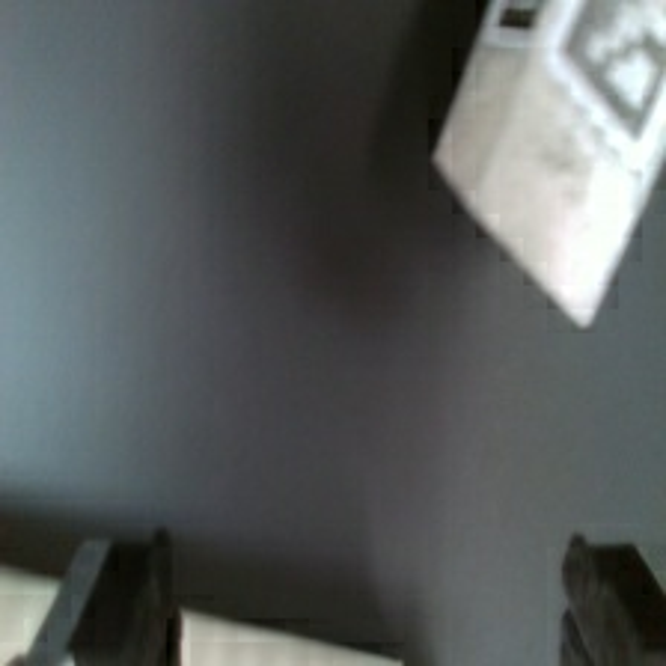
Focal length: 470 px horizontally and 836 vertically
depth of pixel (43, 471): 0.129 m
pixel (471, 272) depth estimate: 0.126 m
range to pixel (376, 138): 0.117 m
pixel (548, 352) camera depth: 0.131 m
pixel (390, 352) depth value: 0.129 m
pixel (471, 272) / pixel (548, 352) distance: 0.027 m
